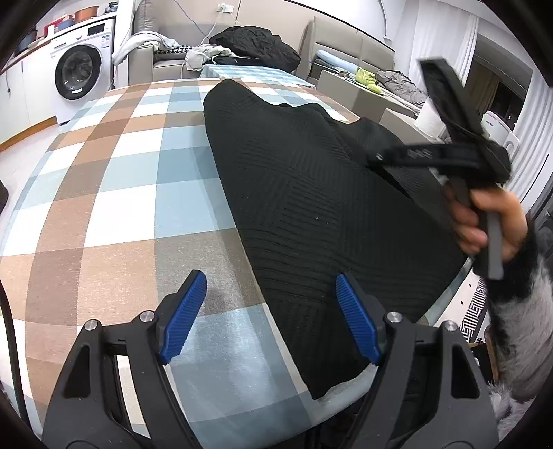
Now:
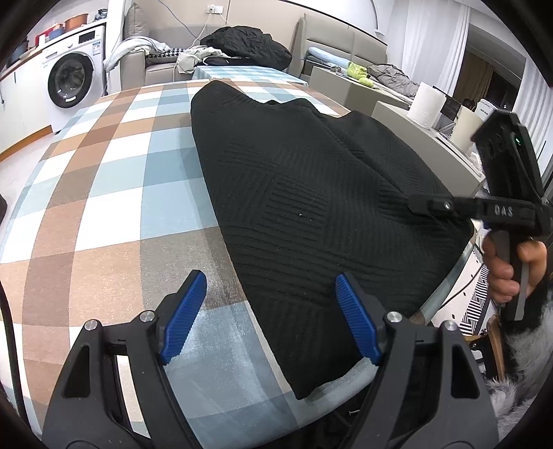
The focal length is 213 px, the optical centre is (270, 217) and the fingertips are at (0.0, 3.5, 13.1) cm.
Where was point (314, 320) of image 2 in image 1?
[329, 323]
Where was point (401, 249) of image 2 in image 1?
[409, 257]
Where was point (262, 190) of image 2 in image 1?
[279, 193]
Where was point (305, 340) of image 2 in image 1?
[320, 342]
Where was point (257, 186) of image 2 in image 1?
[274, 189]
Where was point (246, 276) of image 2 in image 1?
[265, 279]
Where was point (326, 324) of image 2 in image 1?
[339, 327]
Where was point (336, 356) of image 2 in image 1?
[349, 358]
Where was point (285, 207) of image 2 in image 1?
[302, 211]
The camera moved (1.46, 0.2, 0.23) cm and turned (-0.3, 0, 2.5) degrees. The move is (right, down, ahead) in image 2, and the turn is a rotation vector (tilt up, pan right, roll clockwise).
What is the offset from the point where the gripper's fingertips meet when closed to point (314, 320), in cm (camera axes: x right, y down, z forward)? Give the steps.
In image 1: (329, 323)
Lens distortion: too large to triangulate
Estimated depth ≈ 13.0 cm
Right of the camera ≈ 2.9 cm
Down from the camera ≈ 7.0 cm
Offset = (right, down, depth) - fingertips = (2.9, 7.0, 13.0) - (0.0, 3.5, 13.1) = (2.9, 3.5, -0.1) cm
Between the fingers? no
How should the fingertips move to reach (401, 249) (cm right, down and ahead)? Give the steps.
In image 1: (409, 257)
Lens distortion: too large to triangulate
Estimated depth ≈ 18.1 cm
Right of the camera ≈ 13.0 cm
Down from the camera ≈ 3.2 cm
Offset = (right, down, depth) - fingertips = (13.0, 3.2, 18.1) - (0.0, 3.5, 13.1) = (13.0, -0.3, 5.0) cm
Between the fingers? no
